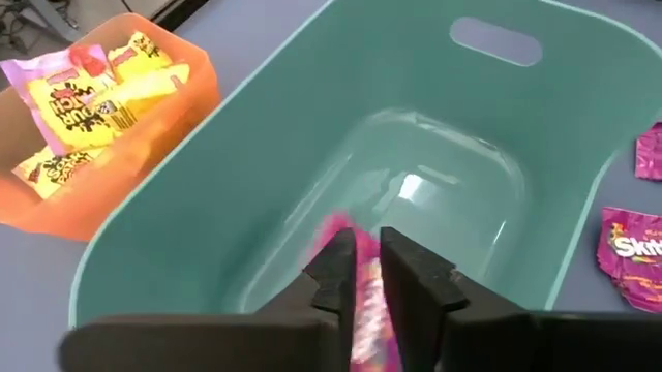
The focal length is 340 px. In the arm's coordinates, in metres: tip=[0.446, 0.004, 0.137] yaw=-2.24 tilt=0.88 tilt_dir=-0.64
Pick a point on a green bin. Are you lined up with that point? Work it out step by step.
Green bin: pixel (387, 127)
Spot straight below the gripper: (355, 321)
Error right in the image ≈ 0.033 m
Error up in the image ≈ 0.163 m
Image right, in the arm's axes = (cos(yaw), sin(yaw)) = (cos(-2.24), sin(-2.24)) = (-0.620, -0.784)
Image up, in the arm's axes = (-sin(yaw), cos(yaw)) = (0.784, -0.620)
Move = error right · image right + error up · image up = 0.033 · (-0.620, -0.784) + 0.163 · (0.784, -0.620) = (0.107, -0.127) m
New position = tip + move = (0.446, 0.004) + (0.107, -0.127) = (0.553, -0.123) m
Distance to move = √(0.107² + (-0.127)²) = 0.166 m
Lined up (within 0.02 m)? 0.166 ≥ 0.02, so no
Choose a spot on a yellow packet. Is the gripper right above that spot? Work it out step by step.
Yellow packet: pixel (137, 58)
Spot straight below the gripper: (355, 321)
Error right in the image ≈ -0.183 m
Error up in the image ≈ 0.202 m
Image right, in the arm's axes = (cos(yaw), sin(yaw)) = (cos(-2.24), sin(-2.24)) = (-0.620, -0.784)
Image up, in the arm's axes = (-sin(yaw), cos(yaw)) = (0.784, -0.620)
Move = error right · image right + error up · image up = -0.183 · (-0.620, -0.784) + 0.202 · (0.784, -0.620) = (0.272, 0.018) m
New position = tip + move = (0.446, 0.004) + (0.272, 0.018) = (0.718, 0.022) m
Distance to move = √(0.272² + 0.018²) = 0.273 m
Lined up (within 0.02 m)? 0.273 ≥ 0.02, so no
